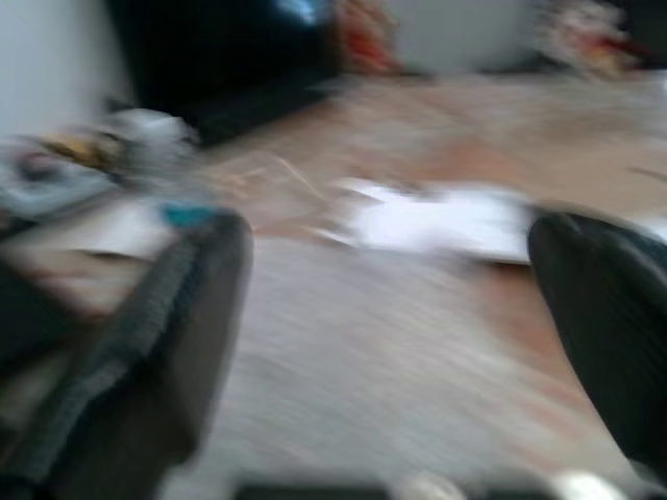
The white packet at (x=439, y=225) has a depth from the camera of 34.1 centimeters.
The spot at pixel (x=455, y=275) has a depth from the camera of 29.4 centimeters.
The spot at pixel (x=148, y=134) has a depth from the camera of 32.2 centimeters.
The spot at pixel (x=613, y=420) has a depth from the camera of 7.3 centimeters.
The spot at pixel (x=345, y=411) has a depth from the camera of 21.6 centimeters.
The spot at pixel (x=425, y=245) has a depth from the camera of 32.4 centimeters.
